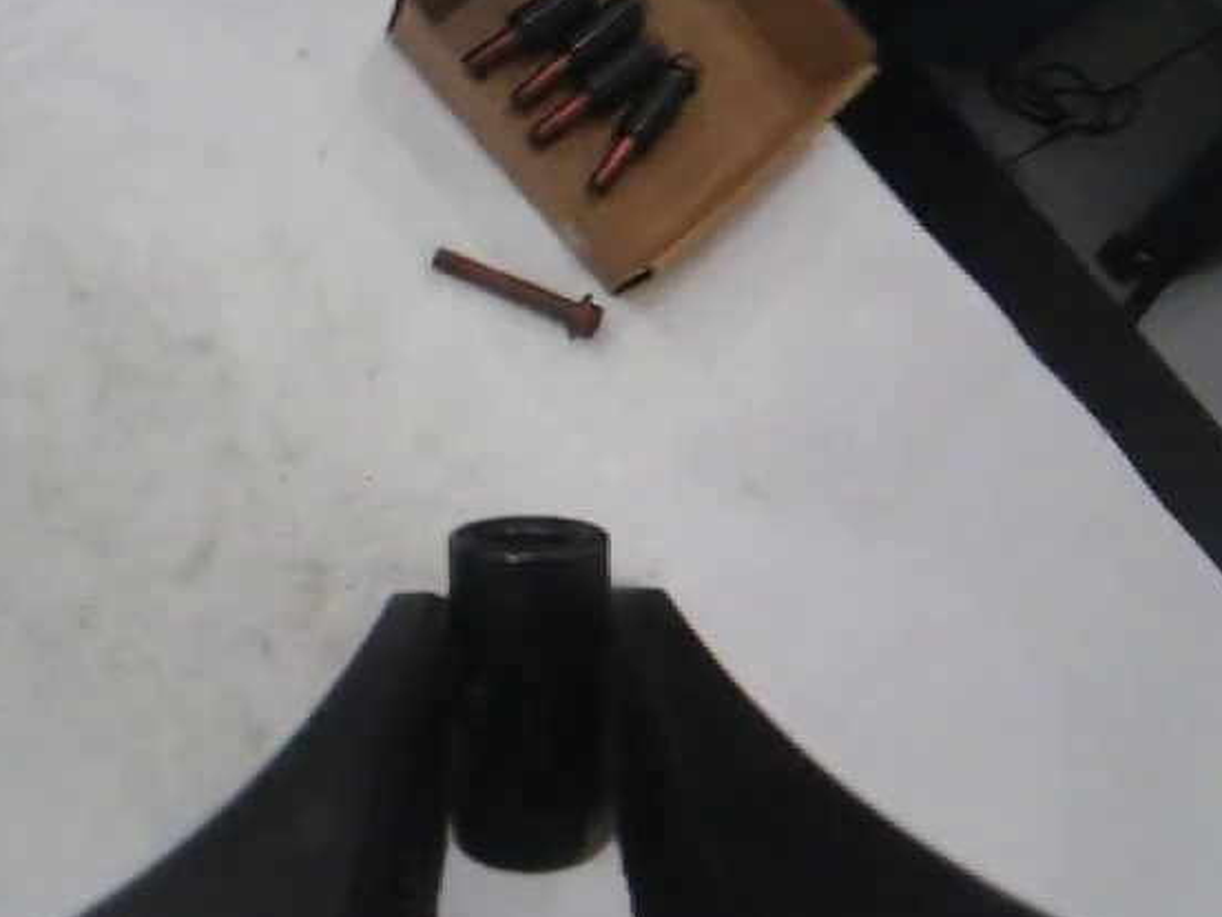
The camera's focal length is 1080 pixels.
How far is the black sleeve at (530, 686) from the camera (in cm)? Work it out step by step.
True size ≈ 3.5 cm
Opposite edges: (530, 517), (530, 871)
Size in pixels = 871 - 517 = 354 px
Depth = focal length × true size / size in pixels = 1080 × 3.5 / 354 = 10.7 cm
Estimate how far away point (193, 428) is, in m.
0.413
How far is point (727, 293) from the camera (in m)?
0.493
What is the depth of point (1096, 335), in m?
0.548
